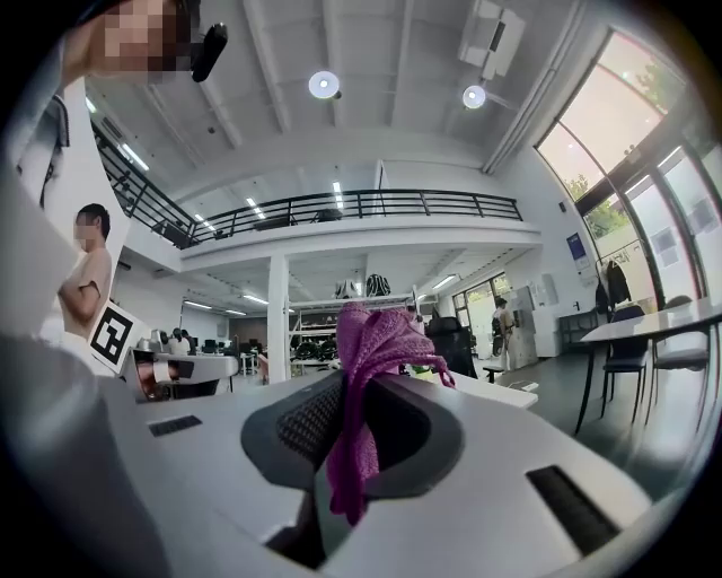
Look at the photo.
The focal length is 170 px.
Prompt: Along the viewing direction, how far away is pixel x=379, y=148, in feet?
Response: Around 11 feet.

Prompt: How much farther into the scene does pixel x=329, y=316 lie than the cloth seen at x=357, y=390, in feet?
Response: Around 24 feet.

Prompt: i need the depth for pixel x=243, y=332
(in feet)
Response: Around 17 feet.

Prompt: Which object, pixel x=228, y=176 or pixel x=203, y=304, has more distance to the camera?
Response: Pixel x=203, y=304.

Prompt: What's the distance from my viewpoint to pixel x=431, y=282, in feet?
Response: Around 16 feet.

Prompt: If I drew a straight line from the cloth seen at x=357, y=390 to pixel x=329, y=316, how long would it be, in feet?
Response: Around 24 feet.

